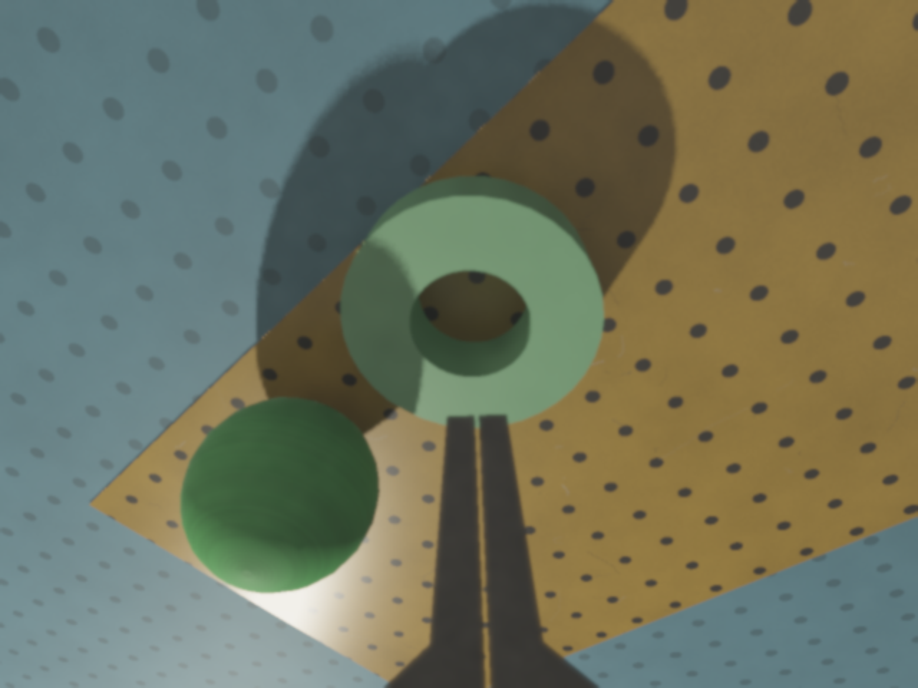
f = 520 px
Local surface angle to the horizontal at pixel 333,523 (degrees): 50
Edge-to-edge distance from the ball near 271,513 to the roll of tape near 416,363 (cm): 1.6
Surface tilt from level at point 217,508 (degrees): 37
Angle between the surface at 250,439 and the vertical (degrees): 13
